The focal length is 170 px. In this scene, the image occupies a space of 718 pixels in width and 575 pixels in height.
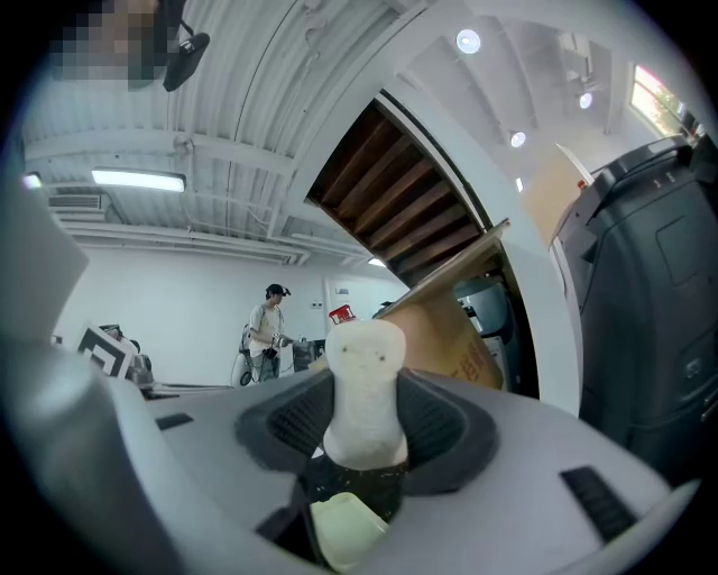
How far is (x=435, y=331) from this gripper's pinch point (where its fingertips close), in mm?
363

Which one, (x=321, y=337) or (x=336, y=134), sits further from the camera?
(x=321, y=337)

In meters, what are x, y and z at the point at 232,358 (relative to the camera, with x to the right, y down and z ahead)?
(-1.783, 1.000, 1.859)

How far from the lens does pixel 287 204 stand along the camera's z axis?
177.6 centimetres

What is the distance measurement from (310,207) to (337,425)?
7.127ft

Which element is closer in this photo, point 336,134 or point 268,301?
point 336,134

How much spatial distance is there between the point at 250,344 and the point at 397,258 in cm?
205.0

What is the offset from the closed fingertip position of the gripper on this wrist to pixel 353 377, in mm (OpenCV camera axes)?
(1, 6, -6)

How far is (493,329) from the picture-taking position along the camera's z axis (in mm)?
950

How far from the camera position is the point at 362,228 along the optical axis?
2.03 meters

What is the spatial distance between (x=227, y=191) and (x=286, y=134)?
3.486 feet

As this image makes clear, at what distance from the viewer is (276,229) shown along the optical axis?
212.2 centimetres

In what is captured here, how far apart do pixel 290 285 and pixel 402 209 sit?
218.3 cm

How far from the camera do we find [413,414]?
0.274 feet

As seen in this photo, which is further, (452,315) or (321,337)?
(321,337)

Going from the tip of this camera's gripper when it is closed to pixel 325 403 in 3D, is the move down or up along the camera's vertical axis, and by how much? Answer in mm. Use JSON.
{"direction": "down", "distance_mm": 23}

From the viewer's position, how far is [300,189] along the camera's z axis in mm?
1607

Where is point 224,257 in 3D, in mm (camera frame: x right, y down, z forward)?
(-2203, -438, 2228)

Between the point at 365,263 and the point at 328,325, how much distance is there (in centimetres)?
177.5

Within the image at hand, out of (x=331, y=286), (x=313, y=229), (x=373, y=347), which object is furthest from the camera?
(x=331, y=286)

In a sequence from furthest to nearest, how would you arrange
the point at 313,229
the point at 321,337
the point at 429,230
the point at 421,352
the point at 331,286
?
the point at 331,286, the point at 321,337, the point at 313,229, the point at 429,230, the point at 421,352

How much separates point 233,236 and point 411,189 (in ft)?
9.10

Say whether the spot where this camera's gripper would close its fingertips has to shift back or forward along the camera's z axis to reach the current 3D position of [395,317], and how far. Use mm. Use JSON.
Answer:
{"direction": "forward", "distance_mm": 247}

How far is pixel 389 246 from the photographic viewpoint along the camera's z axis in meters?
2.22

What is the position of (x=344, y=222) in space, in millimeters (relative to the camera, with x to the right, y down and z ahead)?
(-237, -784, 2044)

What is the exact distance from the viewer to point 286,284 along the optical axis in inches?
109.26

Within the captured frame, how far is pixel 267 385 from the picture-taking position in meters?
0.07
